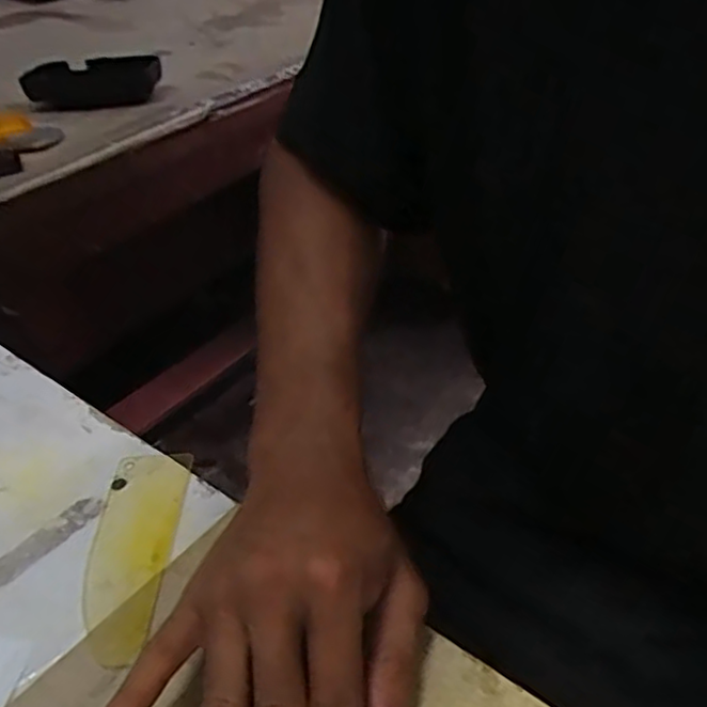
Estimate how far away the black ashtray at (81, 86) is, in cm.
59.1
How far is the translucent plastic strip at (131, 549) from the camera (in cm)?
35.3
